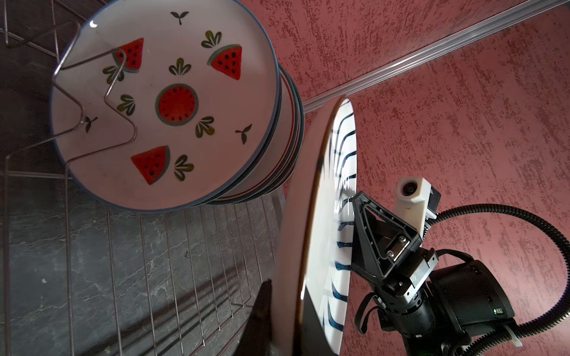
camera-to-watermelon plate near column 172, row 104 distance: 19.0 centimeters
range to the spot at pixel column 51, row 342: 15.5 centimeters
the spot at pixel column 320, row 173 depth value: 7.9 centimeters
